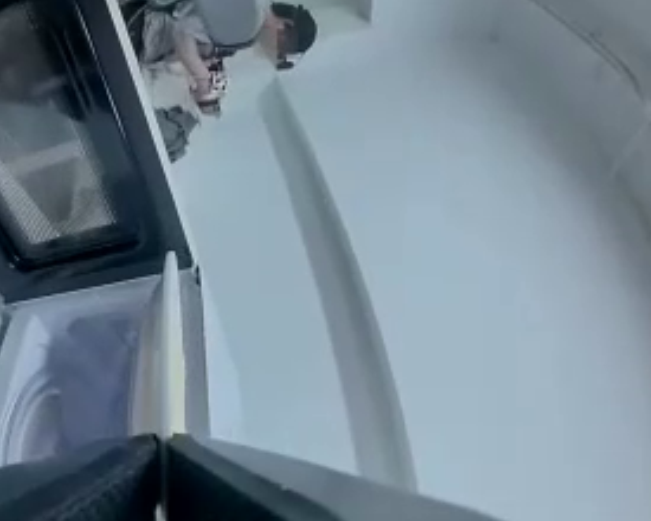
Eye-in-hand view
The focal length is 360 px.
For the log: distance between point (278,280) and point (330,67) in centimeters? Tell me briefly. Point (330,67) lies at a distance from point (278,280) of about 156 cm.
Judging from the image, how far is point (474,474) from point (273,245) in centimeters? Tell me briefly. The distance of point (474,474) from point (273,245) is about 126 cm.
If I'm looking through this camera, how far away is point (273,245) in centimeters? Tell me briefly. Point (273,245) appears at a camera distance of 175 cm.
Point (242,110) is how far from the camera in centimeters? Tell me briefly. Relative to the camera, point (242,110) sits at a depth of 230 cm.
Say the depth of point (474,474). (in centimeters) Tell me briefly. Point (474,474) lies at roughly 121 cm from the camera.
